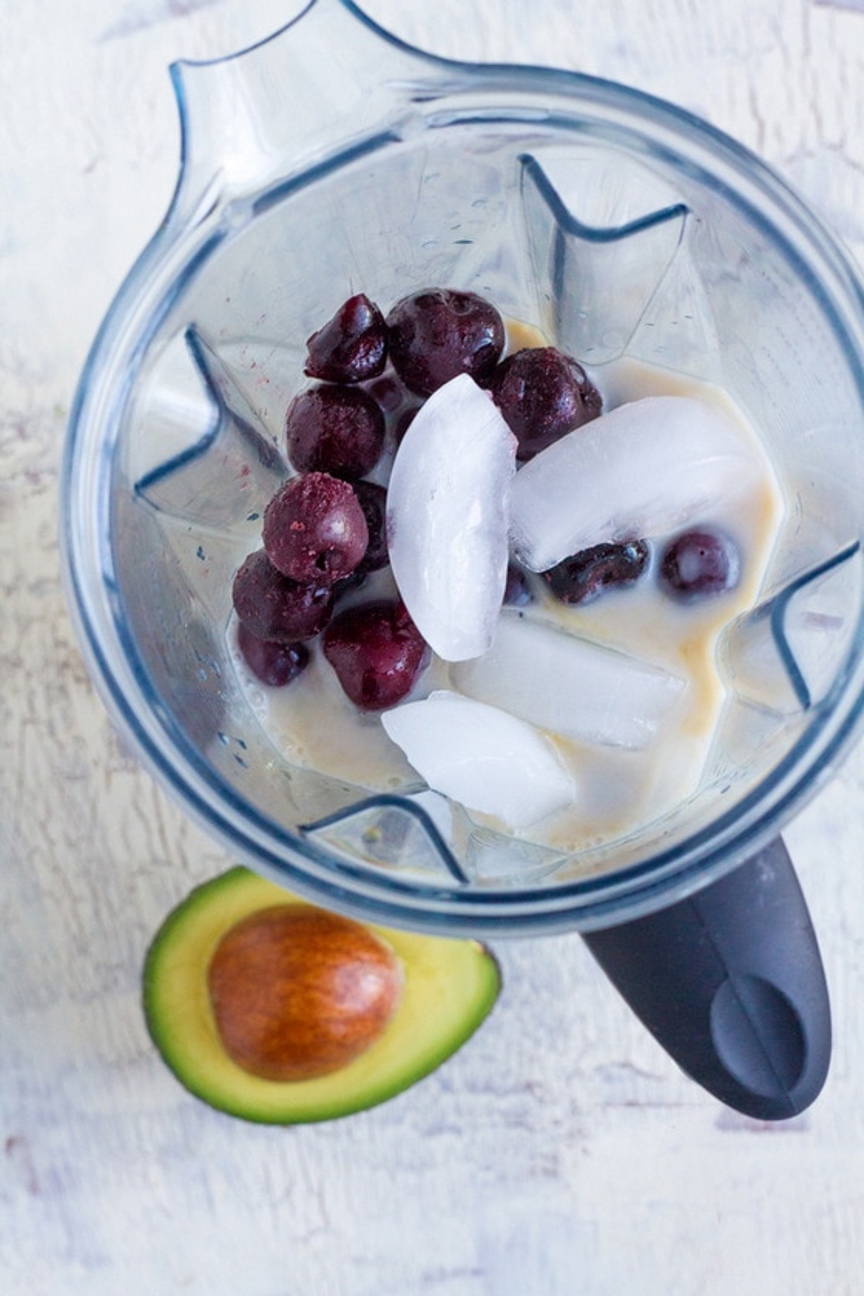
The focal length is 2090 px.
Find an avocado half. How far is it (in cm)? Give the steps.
Pixel: (347, 1090)
Opposite edges: (144, 997), (477, 1025)
Apparent size = sqrt((477 - 144)^2 + (1025 - 997)^2) = 334 px
Actual size: about 8.7 cm
Distance = focal length * actual size / apparent size = 2090 * 8.7 / 334 = 54.4 cm
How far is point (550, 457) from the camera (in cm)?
45.3
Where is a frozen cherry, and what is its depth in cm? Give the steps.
Pixel: (443, 338)
Opposite edges: (389, 346), (503, 329)
Apparent size = sqrt((503 - 389)^2 + (346 - 329)^2) = 115 px
Actual size: about 2.5 cm
Distance = focal length * actual size / apparent size = 2090 * 2.5 / 115 = 45.4 cm
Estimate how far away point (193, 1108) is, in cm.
55.6
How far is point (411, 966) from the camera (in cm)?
54.9
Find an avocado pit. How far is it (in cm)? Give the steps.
Pixel: (301, 991)
Opposite edges: (210, 1002), (401, 980)
Apparent size = sqrt((401 - 210)^2 + (1002 - 980)^2) = 192 px
Actual size: about 5.0 cm
Distance = focal length * actual size / apparent size = 2090 * 5.0 / 192 = 54.4 cm
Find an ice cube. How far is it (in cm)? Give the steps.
Pixel: (452, 517)
Opposite edges: (449, 659), (455, 378)
Apparent size = sqrt((455 - 449)^2 + (659 - 378)^2) = 281 px
Actual size: about 6.0 cm
Distance = focal length * actual size / apparent size = 2090 * 6.0 / 281 = 44.6 cm
